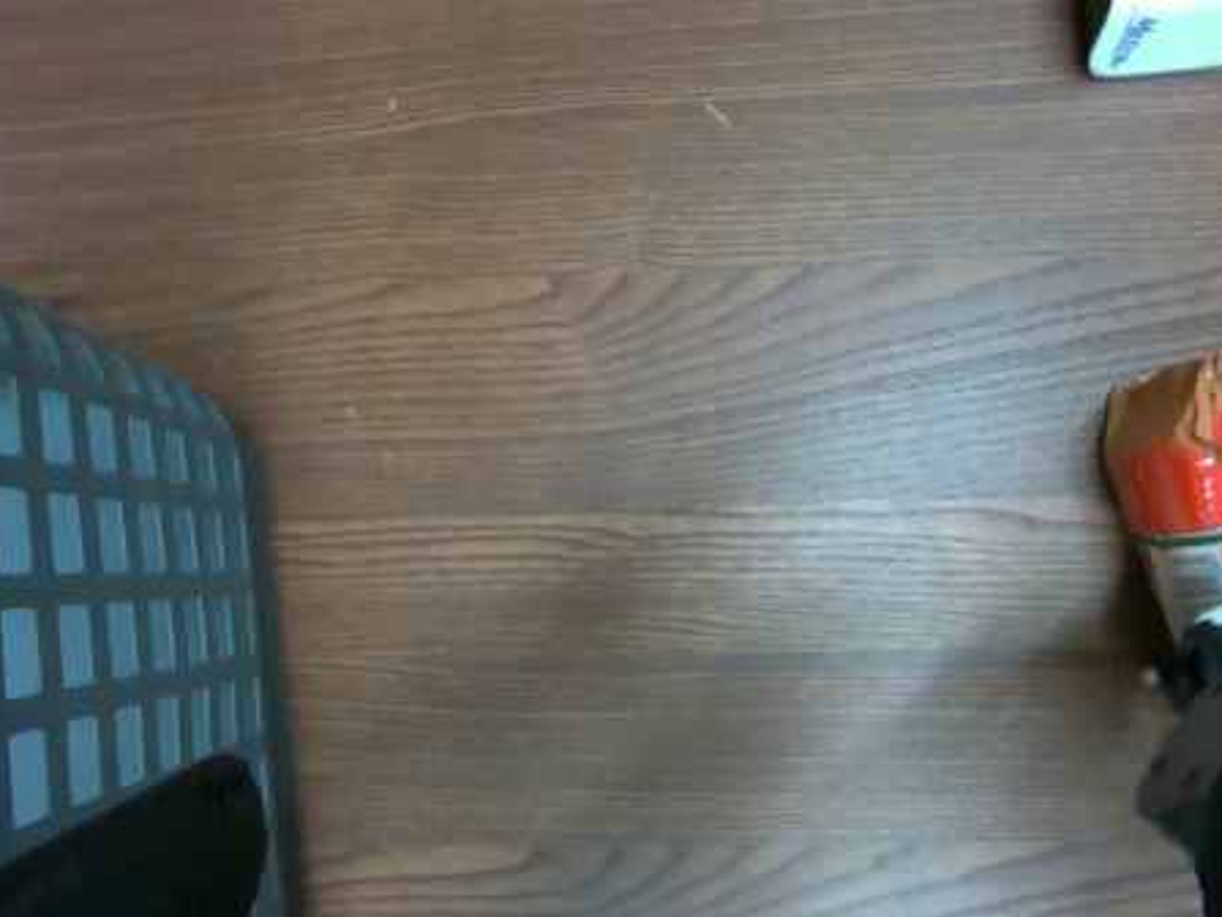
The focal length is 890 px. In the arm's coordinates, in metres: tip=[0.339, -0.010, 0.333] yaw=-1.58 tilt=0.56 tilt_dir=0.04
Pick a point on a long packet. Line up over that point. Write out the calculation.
Long packet: pixel (1171, 440)
Spot straight below the gripper: (736, 633)
Offset right in the picture ≈ 0.188 m
Offset up in the picture ≈ 0.087 m
Picture right, in the arm's axes = (cos(yaw), sin(yaw)) = (cos(-1.58), sin(-1.58)) = (-0.009, -1.000)
Picture up, in the arm's axes = (-sin(yaw), cos(yaw)) = (1.000, -0.009)
Move = offset right × picture right + offset up × picture up = 0.188 × (-0.009, -1.000) + 0.087 × (1.000, -0.009) = (0.085, -0.189) m
Goal = tip + move = (0.339, -0.010) + (0.085, -0.189) = (0.424, -0.199) m
Distance to move = √(0.085² + (-0.189)²) = 0.207 m
Lined up before moving (within 0.02 m)? 0.207 ≥ 0.02, so no
